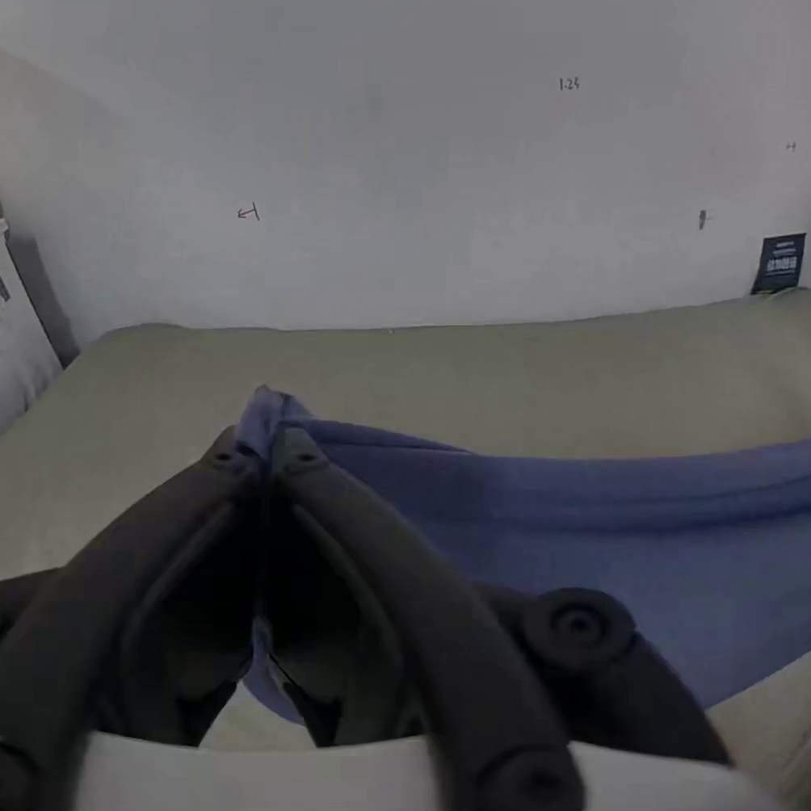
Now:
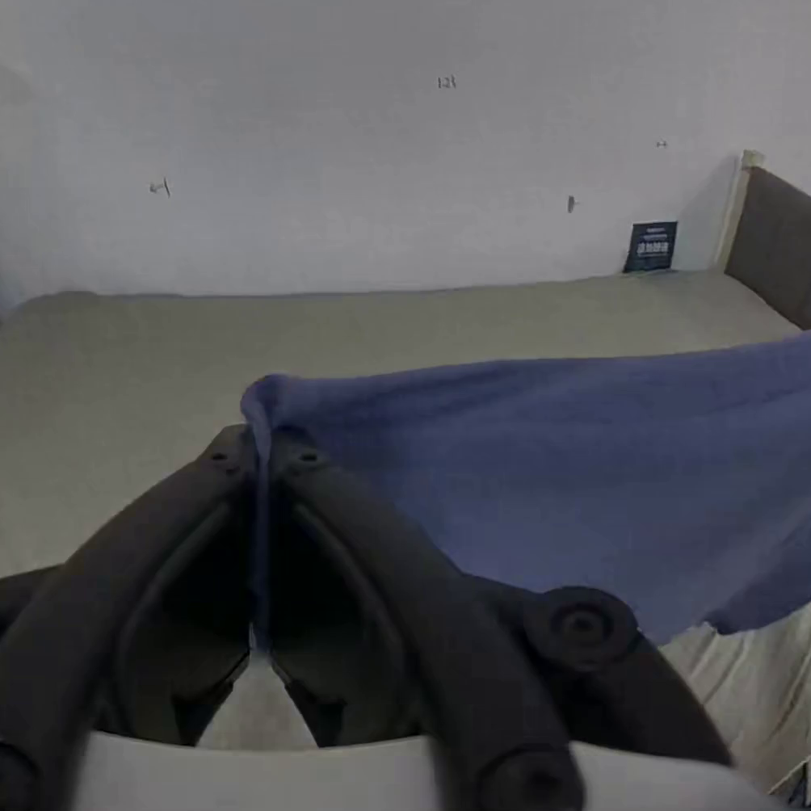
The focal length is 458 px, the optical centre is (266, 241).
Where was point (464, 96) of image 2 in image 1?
[587, 98]
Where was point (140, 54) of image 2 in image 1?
[219, 65]
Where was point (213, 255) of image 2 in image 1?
[309, 286]
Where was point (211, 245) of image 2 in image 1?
[306, 275]
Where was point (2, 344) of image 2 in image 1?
[71, 379]
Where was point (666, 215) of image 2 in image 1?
[794, 226]
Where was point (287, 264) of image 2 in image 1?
[391, 296]
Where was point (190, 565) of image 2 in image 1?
on the gripper
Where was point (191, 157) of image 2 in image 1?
[281, 178]
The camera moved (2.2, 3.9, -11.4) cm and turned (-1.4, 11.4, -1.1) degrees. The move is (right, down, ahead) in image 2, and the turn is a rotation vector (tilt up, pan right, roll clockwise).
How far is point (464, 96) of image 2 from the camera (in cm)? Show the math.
In image 1: (587, 98)
Lens distortion: too large to triangulate
Estimated depth ≈ 87.3 cm
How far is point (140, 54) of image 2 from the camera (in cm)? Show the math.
In image 1: (219, 65)
Lens distortion: too large to triangulate
Estimated depth ≈ 89.7 cm
